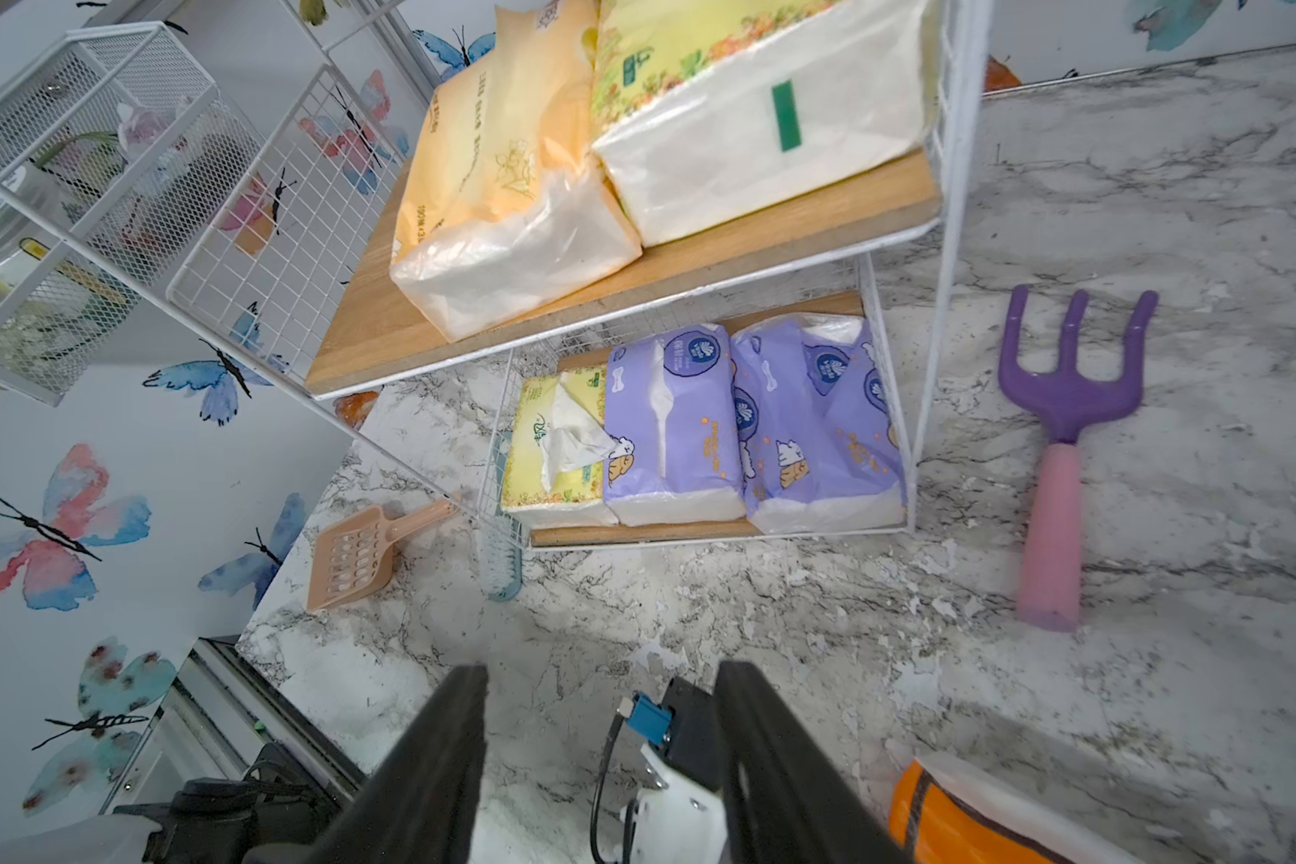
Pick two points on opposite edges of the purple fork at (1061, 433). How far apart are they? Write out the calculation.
Real size ≈ 21.1 cm
Edges: (1030, 622), (1085, 292)
Size in pixels = √((1085 - 1030)² + (622 - 292)²) = 335 px
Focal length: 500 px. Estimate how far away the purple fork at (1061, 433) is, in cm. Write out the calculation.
Distance from the camera = focal length × real size / size in pixels = 500 × 21.1 / 335 = 31.5 cm
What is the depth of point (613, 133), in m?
0.153
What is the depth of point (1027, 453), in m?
0.326
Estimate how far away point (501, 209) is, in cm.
17.5
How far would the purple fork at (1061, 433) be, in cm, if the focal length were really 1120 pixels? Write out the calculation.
Distance from the camera = focal length × real size / size in pixels = 1120 × 21.1 / 335 = 70.5 cm
